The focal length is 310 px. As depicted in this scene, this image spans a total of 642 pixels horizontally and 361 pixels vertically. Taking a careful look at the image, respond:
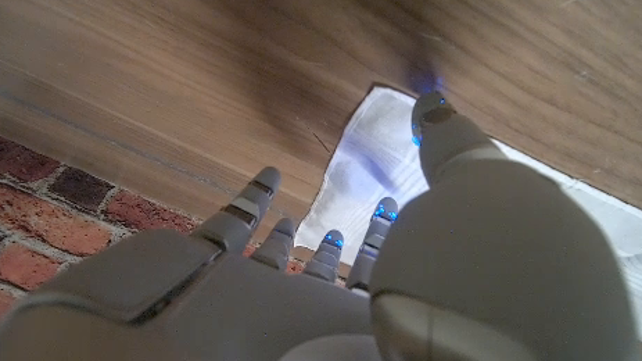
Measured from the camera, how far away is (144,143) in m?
0.346

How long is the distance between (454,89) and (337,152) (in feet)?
0.307

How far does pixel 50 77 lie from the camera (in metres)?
0.284

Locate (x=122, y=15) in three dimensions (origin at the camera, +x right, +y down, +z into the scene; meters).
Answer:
(-0.107, -0.082, 0.180)

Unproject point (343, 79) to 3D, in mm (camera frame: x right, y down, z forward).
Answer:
(12, -46, 158)

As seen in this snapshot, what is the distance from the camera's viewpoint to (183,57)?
191 millimetres

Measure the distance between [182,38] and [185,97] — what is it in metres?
0.061

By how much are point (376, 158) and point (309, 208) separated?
0.479ft

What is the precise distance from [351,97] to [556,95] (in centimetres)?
9.2

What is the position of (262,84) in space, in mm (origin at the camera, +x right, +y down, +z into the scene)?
(-33, -51, 185)

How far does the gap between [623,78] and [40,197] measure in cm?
75.5

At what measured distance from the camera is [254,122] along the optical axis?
0.740ft

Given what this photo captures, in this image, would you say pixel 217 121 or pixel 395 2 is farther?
pixel 217 121

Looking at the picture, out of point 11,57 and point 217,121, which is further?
point 11,57

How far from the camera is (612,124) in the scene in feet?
0.400

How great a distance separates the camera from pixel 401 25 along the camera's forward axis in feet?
0.402

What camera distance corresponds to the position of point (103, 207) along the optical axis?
587mm

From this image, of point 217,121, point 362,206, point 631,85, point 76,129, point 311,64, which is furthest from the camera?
point 76,129

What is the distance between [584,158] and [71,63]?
339 millimetres

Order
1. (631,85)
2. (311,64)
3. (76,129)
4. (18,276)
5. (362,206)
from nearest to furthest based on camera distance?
(631,85)
(311,64)
(362,206)
(76,129)
(18,276)

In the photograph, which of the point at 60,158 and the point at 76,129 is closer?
the point at 76,129

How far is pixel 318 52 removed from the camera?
150 millimetres

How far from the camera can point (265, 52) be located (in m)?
0.162
